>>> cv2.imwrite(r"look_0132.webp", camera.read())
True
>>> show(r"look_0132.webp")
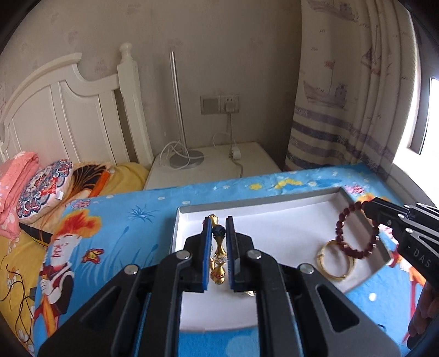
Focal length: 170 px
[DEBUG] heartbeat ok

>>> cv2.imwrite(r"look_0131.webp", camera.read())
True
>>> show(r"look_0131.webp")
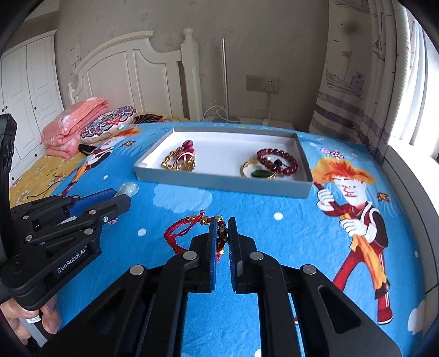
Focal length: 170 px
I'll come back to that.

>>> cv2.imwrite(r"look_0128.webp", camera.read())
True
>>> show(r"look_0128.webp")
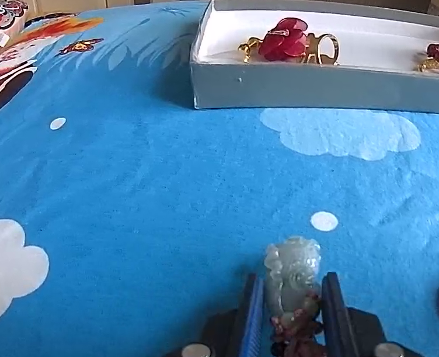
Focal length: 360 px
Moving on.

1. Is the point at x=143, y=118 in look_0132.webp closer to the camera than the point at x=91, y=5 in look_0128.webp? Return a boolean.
true
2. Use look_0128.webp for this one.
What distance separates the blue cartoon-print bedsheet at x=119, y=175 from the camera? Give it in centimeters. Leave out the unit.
19.2
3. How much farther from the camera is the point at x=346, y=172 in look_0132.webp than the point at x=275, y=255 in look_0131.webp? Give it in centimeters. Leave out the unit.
17.0
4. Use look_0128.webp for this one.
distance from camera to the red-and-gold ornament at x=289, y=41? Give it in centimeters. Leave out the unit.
26.2
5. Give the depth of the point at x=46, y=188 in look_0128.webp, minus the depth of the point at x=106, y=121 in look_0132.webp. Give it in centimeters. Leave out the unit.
-42.9
